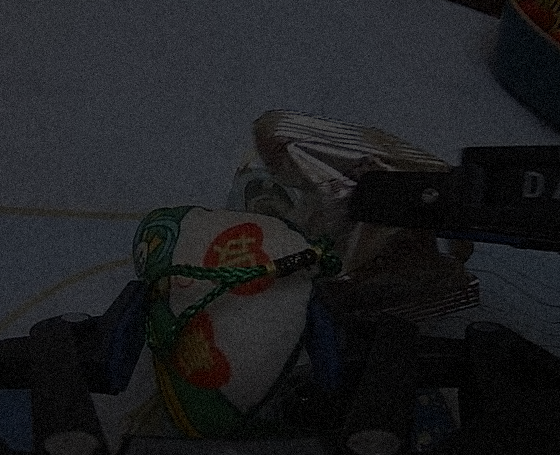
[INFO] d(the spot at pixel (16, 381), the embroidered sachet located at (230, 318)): 5.8cm
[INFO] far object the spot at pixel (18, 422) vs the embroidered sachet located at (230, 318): The spot at pixel (18, 422)
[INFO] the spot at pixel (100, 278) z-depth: 23.1cm
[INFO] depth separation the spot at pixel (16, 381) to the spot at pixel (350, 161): 10.4cm
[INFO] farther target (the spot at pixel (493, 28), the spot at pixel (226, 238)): The spot at pixel (493, 28)
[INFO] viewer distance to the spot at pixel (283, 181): 20.4cm
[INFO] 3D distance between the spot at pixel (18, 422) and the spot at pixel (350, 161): 16.8cm
